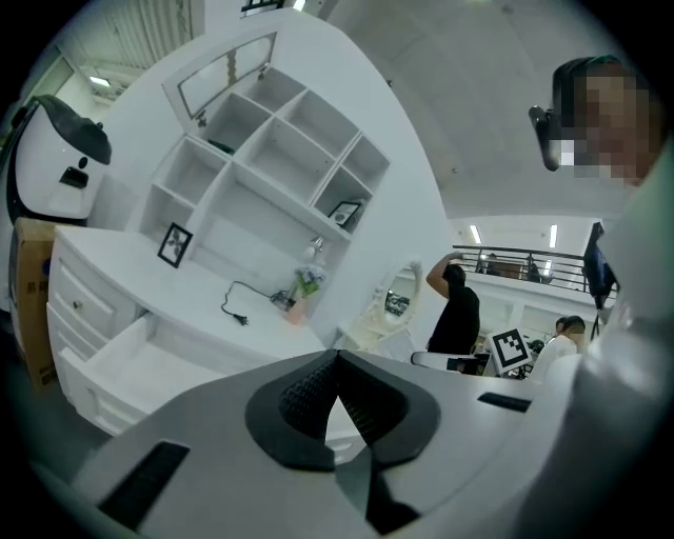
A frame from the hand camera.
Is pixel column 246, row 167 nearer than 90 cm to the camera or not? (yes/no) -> Yes
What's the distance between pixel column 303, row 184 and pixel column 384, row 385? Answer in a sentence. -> The vector from pixel column 303, row 184 to pixel column 384, row 385 has a length of 107 cm.
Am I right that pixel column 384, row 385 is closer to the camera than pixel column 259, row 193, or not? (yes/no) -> Yes
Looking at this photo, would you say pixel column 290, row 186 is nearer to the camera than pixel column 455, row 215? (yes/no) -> Yes
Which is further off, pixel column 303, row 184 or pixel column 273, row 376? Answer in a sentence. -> Of pixel column 303, row 184 and pixel column 273, row 376, the one sitting further away is pixel column 303, row 184.
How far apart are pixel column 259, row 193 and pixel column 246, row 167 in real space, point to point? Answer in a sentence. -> The distance of pixel column 259, row 193 from pixel column 246, row 167 is about 22 cm.
